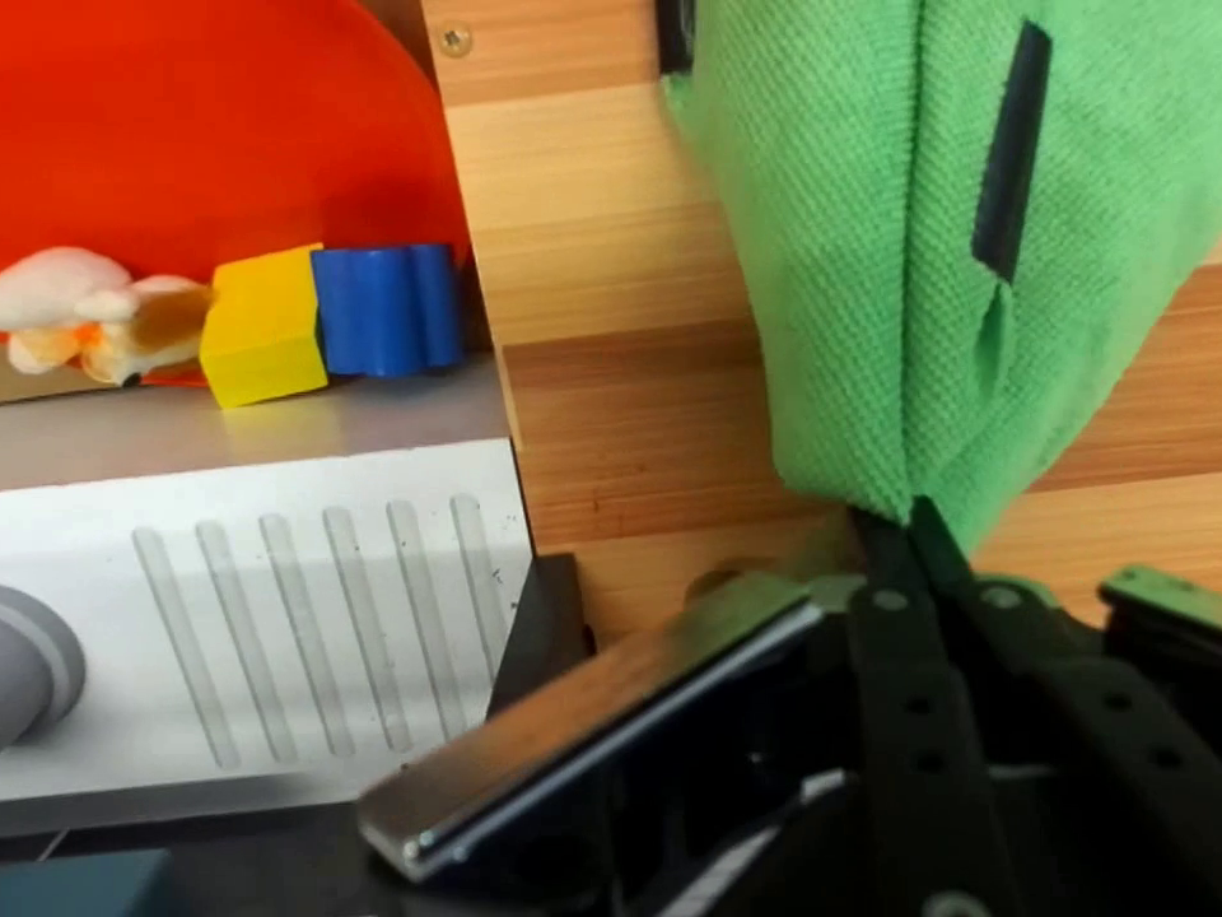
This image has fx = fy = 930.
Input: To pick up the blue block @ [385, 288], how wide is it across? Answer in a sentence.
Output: The blue block @ [385, 288] has a width of 43 mm.
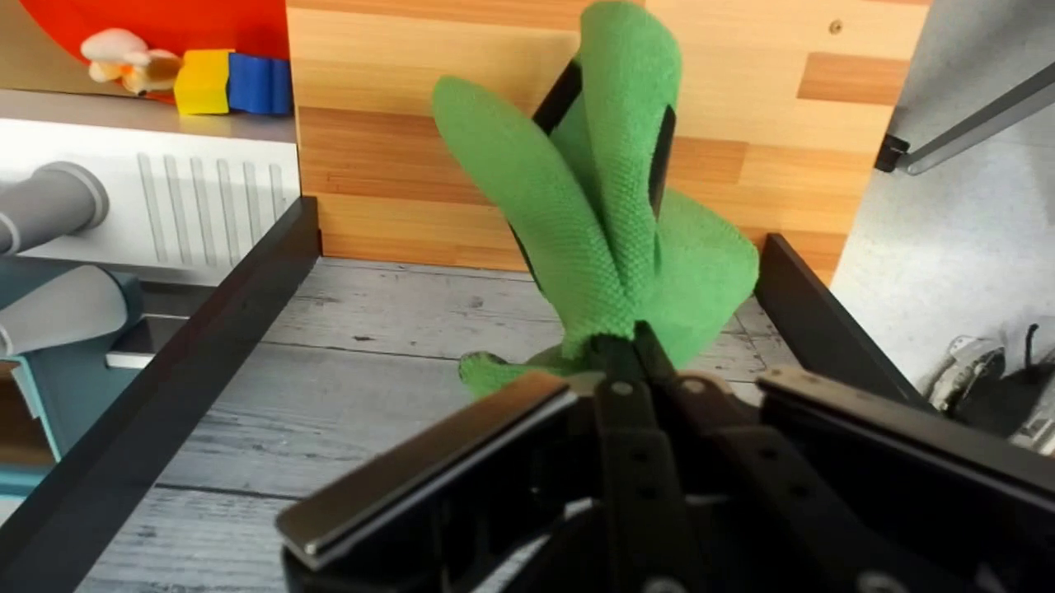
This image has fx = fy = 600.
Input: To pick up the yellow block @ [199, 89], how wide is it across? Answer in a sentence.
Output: The yellow block @ [199, 89] has a width of 38 mm.
